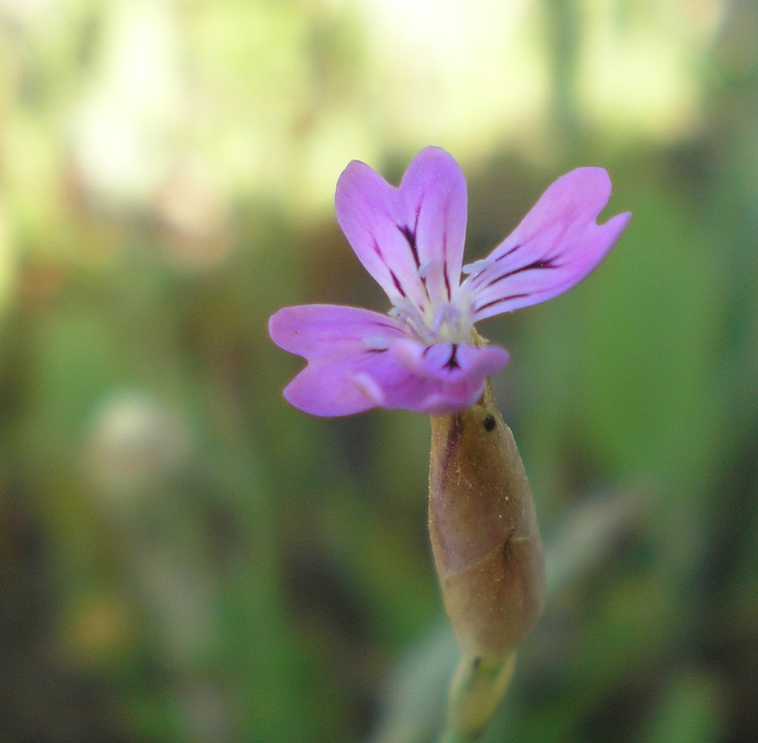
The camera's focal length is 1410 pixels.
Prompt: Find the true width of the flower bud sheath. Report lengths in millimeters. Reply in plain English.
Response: Close to 4 mm.

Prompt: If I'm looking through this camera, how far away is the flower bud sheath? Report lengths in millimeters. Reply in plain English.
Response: Estimated at 58 mm.

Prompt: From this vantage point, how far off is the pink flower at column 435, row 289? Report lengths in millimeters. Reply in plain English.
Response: The pink flower at column 435, row 289 sits about 64 mm away.

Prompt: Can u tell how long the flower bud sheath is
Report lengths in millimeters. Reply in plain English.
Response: Estimated 10 mm.

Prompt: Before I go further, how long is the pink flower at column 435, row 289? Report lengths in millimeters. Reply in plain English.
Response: around 16 mm

